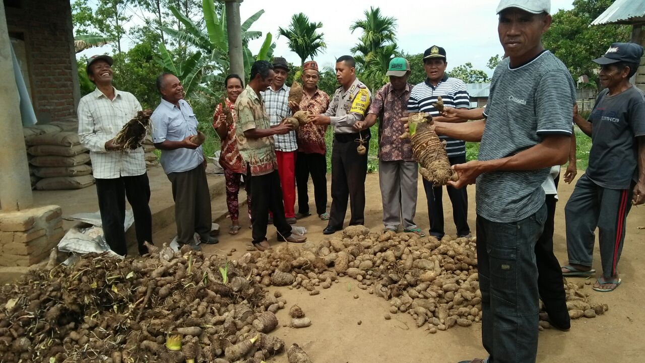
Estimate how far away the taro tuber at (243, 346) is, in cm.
301.7
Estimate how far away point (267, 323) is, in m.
3.408
